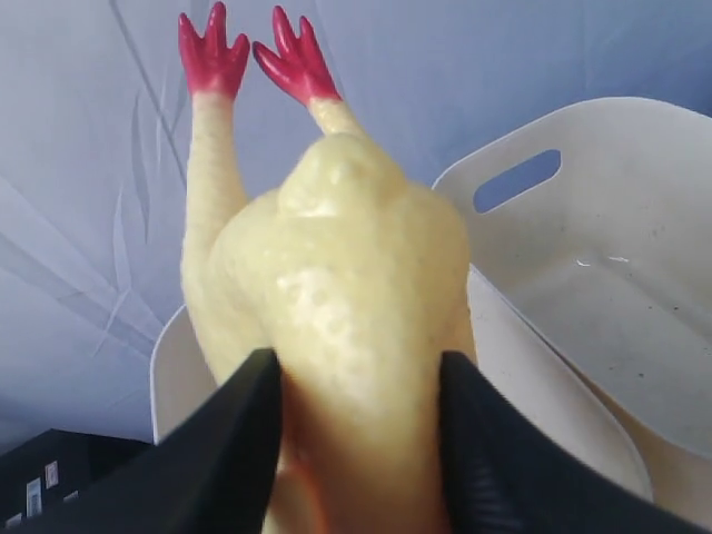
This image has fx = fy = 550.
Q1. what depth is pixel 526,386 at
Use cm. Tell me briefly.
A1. Around 25.6 cm.

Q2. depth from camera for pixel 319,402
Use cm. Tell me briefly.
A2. Estimated at 10.4 cm.

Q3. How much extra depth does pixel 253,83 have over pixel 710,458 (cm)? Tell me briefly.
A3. 23.3 cm, approximately.

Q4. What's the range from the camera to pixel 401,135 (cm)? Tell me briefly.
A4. 51.9 cm or so.

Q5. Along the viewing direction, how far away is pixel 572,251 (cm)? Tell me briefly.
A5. I'd estimate 46.2 cm.

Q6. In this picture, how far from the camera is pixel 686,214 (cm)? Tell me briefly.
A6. Looks like 39.0 cm.

